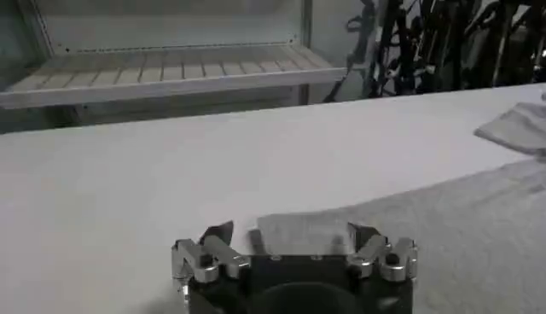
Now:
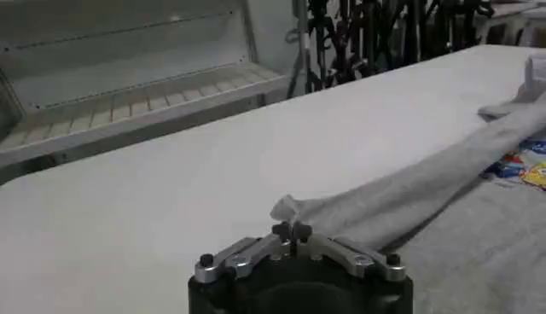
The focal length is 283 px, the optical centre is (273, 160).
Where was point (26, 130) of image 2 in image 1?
[48, 75]
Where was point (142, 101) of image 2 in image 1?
[177, 65]
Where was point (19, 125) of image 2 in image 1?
[42, 67]
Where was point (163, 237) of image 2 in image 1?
[161, 284]
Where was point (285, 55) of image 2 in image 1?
[341, 44]
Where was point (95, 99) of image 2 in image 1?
[128, 53]
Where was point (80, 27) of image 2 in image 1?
out of view
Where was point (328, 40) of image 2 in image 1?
[396, 36]
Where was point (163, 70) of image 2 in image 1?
[205, 35]
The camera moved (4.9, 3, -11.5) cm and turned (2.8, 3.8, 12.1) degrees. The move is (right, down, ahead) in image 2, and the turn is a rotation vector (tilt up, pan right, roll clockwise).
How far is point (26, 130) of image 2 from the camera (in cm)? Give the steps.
Same point in image 1: (48, 75)
Lens distortion: small
With the camera's turn undone = (48, 75) rotated by (-2.8, -3.8, -12.1) degrees = (6, 138)
Disparity in x = 6 - 26 = -20 px
Pixels from centre = 6 - 273 = -267 px
Depth = (focal length · move right - pixels from centre · move ahead) / disparity = (283 · 4.9 - (-267) · (-11.5)) / (-20) = (1386.7 - 3070.5) / (-20) = -1683.8 / (-20) = 84.2 cm
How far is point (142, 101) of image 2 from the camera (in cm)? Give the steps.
Same point in image 1: (177, 65)
Lens distortion: small
With the camera's turn undone = (177, 65) rotated by (-2.8, -3.8, -12.1) degrees = (140, 102)
Disparity in x = 140 - 142 = -2 px, too small to triangulate
Depth by eye ≈ 96.3 cm
